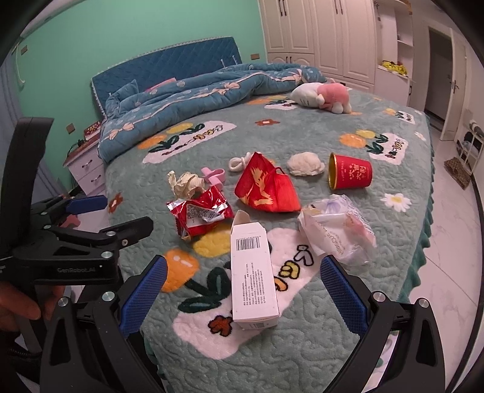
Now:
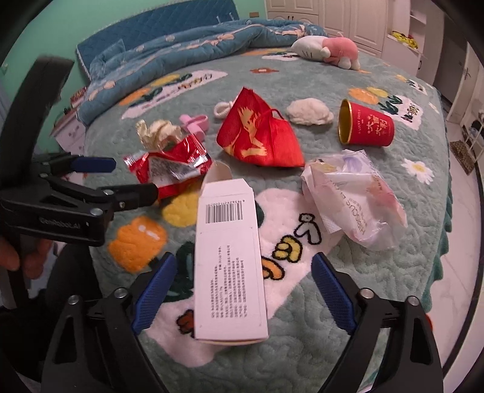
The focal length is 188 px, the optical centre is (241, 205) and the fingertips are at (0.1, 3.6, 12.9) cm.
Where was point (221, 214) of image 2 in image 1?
[246, 244]
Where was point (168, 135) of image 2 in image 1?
[197, 186]
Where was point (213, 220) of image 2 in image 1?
[241, 248]
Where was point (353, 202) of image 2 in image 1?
[332, 233]
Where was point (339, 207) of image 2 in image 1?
[322, 238]
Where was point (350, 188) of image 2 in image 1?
[331, 224]
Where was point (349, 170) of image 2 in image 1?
[329, 212]
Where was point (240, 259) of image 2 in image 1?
[260, 270]
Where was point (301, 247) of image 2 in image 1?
[299, 268]
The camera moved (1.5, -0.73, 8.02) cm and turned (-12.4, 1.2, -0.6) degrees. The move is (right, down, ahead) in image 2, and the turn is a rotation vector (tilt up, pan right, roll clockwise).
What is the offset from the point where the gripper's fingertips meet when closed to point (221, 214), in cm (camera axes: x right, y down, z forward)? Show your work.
Same point in image 1: (246, 244)
Lens distortion: small
With the camera's turn undone = (246, 244) rotated by (12.4, -1.2, 0.6) degrees = (242, 203)
Parallax in x = 242 - 221 = 21 px
Pixels from centre = 242 - 241 = 1 px
Depth = (focal length * move right - pixels from centre * move ahead) / parallax = (188 * 1.5 - 1 * 8.02) / 21 = (282 - 8.02) / 21 = 273.98 / 21 = 13.0 cm
Right of the camera = (x - centre x) * depth / focal length = (221 - 241) * 13.0 / 188 = -1.4 cm
Down from the camera = (y - centre y) * depth / focal length = (214 - 205) * 13.0 / 188 = 0.6 cm
From the fingertips = (right, down, depth) - fingertips = (-1.4, 0.6, 13.0) - (0.1, 3.6, 12.9) = (-1.5, -3.0, 0.1) cm
Between the fingers? no
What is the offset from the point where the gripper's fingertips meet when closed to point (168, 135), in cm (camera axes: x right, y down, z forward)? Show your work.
Same point in image 1: (197, 186)
Lens distortion: too large to triangulate
Depth: about 23.5 cm
Right of the camera: about -10.1 cm
Down from the camera: about -9.8 cm
From the fingertips = (right, down, depth) - fingertips = (-10.1, -9.8, 23.5) - (0.1, 3.6, 12.9) = (-10.2, -13.4, 10.6) cm
Between the fingers? no
